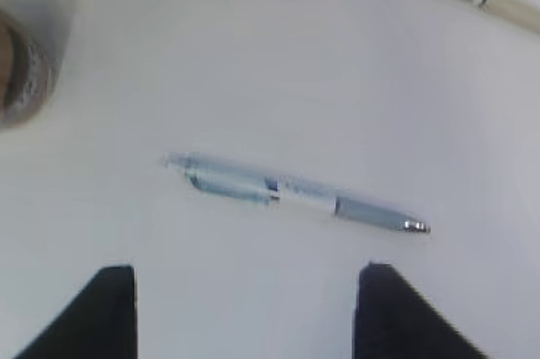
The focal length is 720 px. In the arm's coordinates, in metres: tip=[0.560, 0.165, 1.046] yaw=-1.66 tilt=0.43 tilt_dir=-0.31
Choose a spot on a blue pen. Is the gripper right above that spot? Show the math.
Blue pen: at (299, 197)
Going straight down, the gripper lands at: (189, 213)
Offset right in the image ≈ 0.059 m
Offset up in the image ≈ 0.009 m
Image right, in the arm's axes = (cos(yaw), sin(yaw)) = (cos(-1.66), sin(-1.66)) = (-0.089, -0.996)
Image up, in the arm's axes = (-sin(yaw), cos(yaw)) = (0.996, -0.089)
Move = offset right · image right + offset up · image up = 0.059 · (-0.089, -0.996) + 0.009 · (0.996, -0.089) = (0.004, -0.060) m
New position = tip + move = (0.560, 0.165) + (0.004, -0.060) = (0.564, 0.105) m
Length of the move = √(0.004² + (-0.060)²) = 0.060 m
Lined up (within 0.02 m)? 0.060 ≥ 0.02, so no
